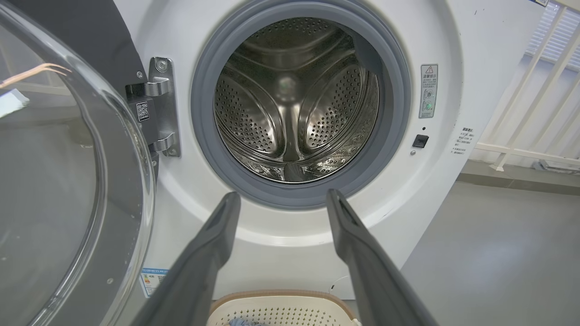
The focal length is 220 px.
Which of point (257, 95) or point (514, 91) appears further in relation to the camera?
point (514, 91)

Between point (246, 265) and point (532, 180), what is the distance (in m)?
1.65

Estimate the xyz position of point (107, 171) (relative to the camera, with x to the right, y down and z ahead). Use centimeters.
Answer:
(-15.8, 1.4, 19.4)

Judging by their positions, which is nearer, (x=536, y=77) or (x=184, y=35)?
(x=184, y=35)

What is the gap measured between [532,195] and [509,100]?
22.60 inches

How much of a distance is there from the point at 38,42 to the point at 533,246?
139.5 centimetres

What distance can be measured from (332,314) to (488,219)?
0.95 m

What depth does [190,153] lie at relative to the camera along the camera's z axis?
329 millimetres

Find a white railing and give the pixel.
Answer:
(543, 91)

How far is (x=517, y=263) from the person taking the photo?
2.468 feet

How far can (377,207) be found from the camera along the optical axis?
16.53 inches

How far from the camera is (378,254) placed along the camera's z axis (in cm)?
7.4

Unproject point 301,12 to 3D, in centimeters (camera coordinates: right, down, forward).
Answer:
(1.5, -16.5, 25.9)

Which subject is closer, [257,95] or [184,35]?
[184,35]

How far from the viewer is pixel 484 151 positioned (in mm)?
1255

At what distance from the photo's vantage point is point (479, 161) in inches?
51.25

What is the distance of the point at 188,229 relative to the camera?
0.38 m

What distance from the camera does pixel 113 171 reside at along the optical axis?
0.19 metres
